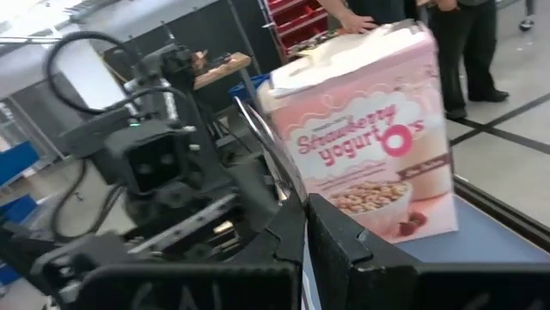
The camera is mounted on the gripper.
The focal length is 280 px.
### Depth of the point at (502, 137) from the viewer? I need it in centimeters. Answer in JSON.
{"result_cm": 168.7}

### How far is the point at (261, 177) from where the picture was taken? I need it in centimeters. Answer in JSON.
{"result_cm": 22.5}

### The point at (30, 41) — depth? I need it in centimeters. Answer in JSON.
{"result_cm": 408.6}

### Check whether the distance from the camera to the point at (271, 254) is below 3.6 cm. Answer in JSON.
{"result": false}

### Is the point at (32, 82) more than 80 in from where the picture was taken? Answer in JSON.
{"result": true}

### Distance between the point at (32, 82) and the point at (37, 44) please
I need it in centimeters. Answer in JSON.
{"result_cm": 58.0}

